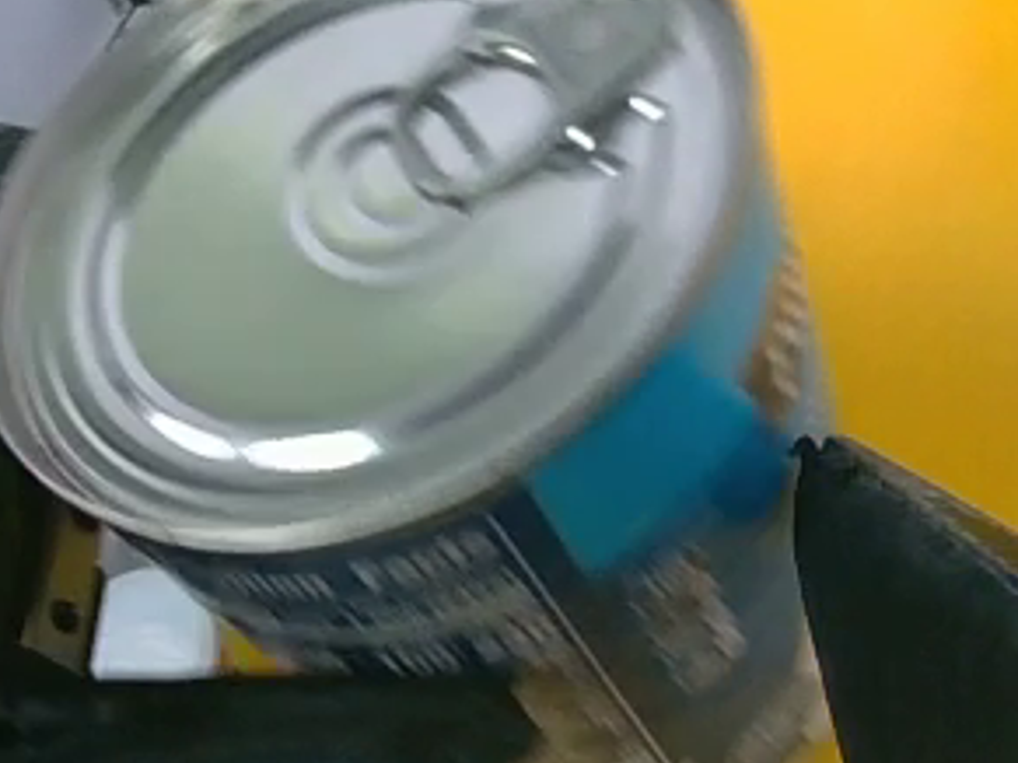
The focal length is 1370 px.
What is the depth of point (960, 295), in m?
0.23
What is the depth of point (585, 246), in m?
0.12
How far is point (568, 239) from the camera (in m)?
0.13
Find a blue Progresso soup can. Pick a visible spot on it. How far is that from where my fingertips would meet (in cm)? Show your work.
Where the fingertips would meet: at (398, 481), depth ≈ 14.9 cm
Blue Progresso soup can: at (390, 302), depth ≈ 12.7 cm
Ahead = object depth - fingertip depth = 12.7 - 14.9 = -2.2 cm
Right of the fingertips ≈ -0.1 cm
Down from the fingertips ≈ -1.9 cm
Straight-line distance = √(ahead² + right² + down²) = √((-2.2)² + (-0.1)² + (-1.9)²) = 2.9 cm
